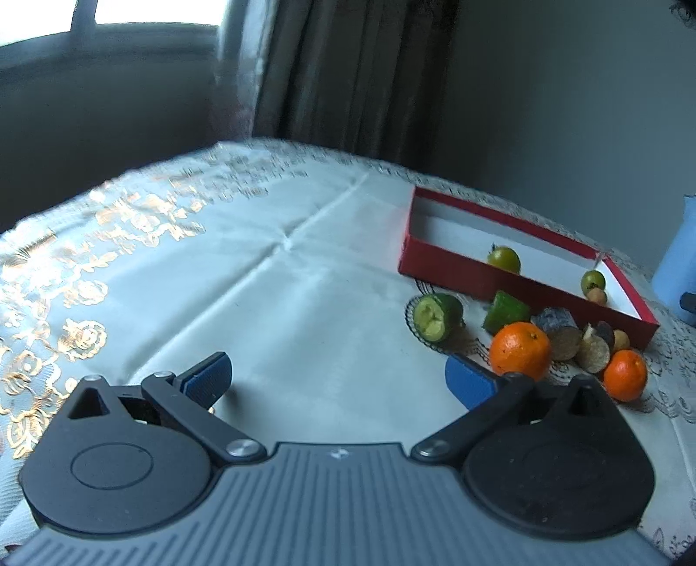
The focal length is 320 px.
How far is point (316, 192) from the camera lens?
1.342 ft

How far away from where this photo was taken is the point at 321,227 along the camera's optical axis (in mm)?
323

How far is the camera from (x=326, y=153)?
60.0 cm

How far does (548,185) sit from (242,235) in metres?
1.181

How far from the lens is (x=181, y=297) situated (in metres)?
0.198

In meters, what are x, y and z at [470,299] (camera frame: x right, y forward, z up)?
(0.112, 0.261, -0.019)

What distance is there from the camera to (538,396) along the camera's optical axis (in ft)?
0.267

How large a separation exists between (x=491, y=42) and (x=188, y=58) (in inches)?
43.26

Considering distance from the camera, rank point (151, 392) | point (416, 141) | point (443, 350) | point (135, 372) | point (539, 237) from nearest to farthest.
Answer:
point (151, 392) → point (135, 372) → point (443, 350) → point (539, 237) → point (416, 141)

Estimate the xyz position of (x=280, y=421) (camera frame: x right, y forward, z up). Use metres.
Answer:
(-0.028, 0.141, -0.068)

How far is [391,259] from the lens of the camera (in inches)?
11.57

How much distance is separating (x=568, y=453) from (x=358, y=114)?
967 mm

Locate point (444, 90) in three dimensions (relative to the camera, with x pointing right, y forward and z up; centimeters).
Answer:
(43.4, 113.2, 76.9)

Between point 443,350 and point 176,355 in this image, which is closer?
point 176,355

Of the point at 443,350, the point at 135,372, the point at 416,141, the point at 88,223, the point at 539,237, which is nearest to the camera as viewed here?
the point at 135,372

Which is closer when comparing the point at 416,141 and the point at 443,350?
the point at 443,350

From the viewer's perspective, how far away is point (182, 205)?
315mm

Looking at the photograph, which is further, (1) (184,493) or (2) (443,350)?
(2) (443,350)

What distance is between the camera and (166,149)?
69.5 centimetres

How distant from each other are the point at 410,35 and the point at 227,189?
3.358 ft

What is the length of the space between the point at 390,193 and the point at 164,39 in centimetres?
67.3

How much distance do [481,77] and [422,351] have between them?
1.276 meters

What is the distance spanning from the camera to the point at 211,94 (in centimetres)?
66.9
